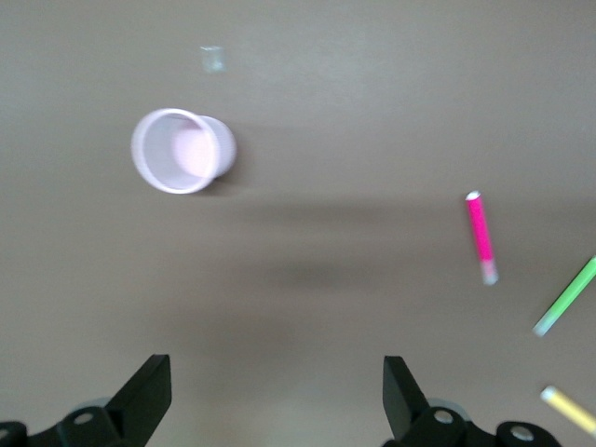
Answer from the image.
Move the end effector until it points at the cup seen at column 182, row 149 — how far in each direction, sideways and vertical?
left by 13.9 centimeters, then up by 13.5 centimeters
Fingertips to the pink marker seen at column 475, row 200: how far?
39.9 centimeters
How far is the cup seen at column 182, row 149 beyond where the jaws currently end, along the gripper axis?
30.3 centimeters
